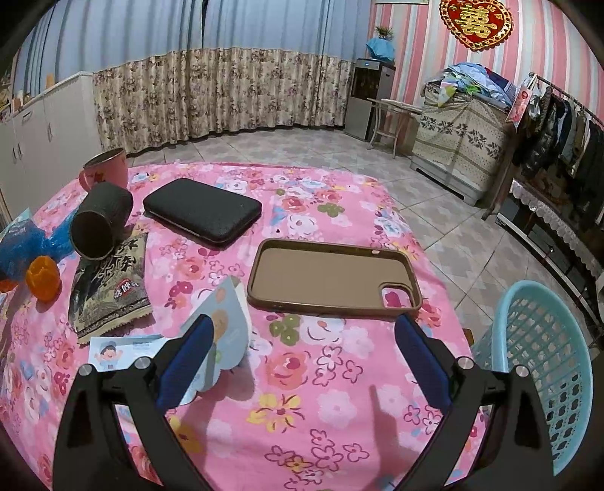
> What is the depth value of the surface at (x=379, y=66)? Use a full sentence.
The camera sees the surface at (x=379, y=66) at a depth of 186.7 cm.
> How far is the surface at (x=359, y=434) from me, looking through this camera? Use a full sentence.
In camera coordinates, the surface at (x=359, y=434) has a depth of 10.3 cm.
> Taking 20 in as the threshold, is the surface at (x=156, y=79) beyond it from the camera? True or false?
true
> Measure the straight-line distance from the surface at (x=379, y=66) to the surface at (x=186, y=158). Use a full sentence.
The Euclidean distance from the surface at (x=379, y=66) to the surface at (x=186, y=158) measures 219.9 cm.
